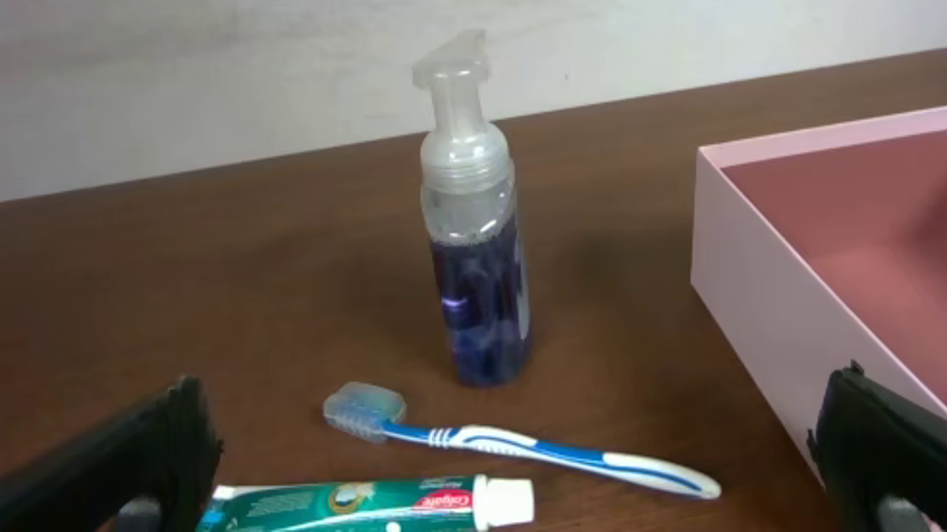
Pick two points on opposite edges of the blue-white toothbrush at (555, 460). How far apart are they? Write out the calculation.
Physical size ≈ 18.5 cm
Edges: (327, 402), (702, 498)
Apparent size = √((702 - 327)² + (498 - 402)²) = 387 px
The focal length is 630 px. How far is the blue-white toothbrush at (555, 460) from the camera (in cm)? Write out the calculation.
Distance = focal length · physical size / apparent size = 630 · 18.5 / 387 = 30.1 cm
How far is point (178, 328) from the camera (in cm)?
39.7
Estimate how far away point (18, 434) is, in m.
0.33
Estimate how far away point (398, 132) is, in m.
0.63
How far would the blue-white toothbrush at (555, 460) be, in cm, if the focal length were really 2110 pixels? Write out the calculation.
Distance = focal length · physical size / apparent size = 2110 · 18.5 / 387 = 100.9 cm
